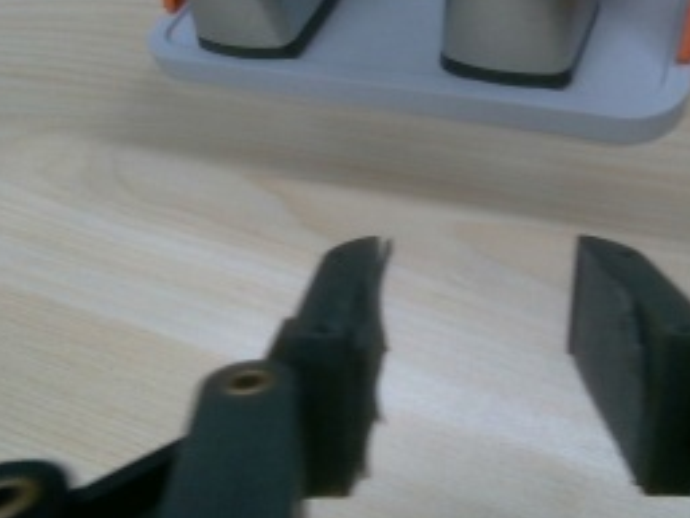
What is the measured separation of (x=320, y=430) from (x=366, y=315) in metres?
0.016

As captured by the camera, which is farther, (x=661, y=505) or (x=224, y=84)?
(x=224, y=84)

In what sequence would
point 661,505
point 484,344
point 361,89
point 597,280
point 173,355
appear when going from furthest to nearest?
point 361,89 > point 173,355 > point 484,344 > point 661,505 > point 597,280

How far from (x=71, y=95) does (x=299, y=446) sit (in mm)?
279

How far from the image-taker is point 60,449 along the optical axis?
0.193 metres

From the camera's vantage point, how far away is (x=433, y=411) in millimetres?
163

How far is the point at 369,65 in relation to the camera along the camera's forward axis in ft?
0.758

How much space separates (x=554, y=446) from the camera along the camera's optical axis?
0.485 feet

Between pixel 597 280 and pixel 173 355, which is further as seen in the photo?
pixel 173 355

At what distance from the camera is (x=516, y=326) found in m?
0.168

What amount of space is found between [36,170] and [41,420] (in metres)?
0.120

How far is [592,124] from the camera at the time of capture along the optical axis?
19.0 centimetres

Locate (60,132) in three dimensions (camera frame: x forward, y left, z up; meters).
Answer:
(0.280, 0.127, 0.057)

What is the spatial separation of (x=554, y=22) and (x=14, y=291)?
8.51 inches

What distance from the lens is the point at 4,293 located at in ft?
0.773

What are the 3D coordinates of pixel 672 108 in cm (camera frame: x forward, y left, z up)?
(17.9, -10.8, 5.0)

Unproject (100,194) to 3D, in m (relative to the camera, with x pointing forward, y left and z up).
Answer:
(0.251, 0.098, 0.026)

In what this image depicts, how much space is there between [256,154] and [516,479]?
0.155 meters

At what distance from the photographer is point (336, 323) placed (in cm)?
7.5

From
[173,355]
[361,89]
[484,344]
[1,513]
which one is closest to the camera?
[1,513]

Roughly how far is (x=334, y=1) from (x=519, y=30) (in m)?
0.105

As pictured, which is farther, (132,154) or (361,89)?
(132,154)

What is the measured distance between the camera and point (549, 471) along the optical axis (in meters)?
0.145
